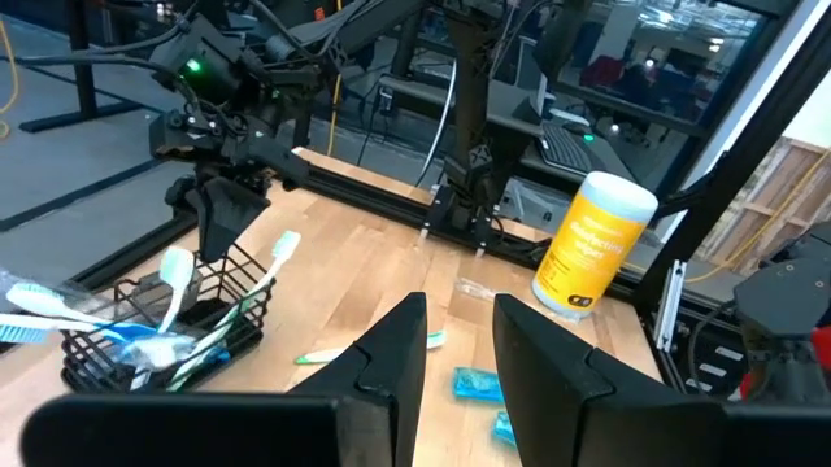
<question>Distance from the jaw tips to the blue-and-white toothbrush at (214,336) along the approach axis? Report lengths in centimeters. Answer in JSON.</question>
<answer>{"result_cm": 23.7}</answer>
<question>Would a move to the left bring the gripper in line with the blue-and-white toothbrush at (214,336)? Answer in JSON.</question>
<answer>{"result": true}</answer>
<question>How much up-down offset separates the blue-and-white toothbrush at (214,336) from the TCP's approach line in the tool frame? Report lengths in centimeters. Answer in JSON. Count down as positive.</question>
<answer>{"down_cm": 16.4}</answer>
